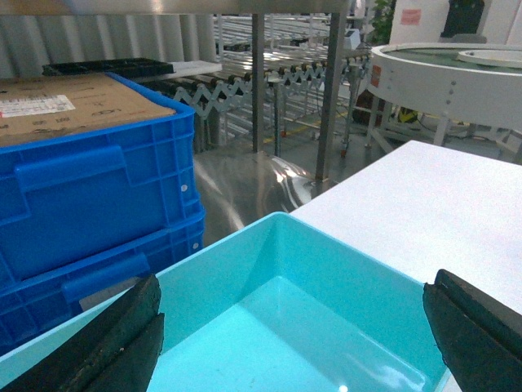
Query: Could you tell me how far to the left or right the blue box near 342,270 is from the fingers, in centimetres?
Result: 7.6 right
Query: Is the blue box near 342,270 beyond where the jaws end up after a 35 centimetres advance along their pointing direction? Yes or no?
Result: no
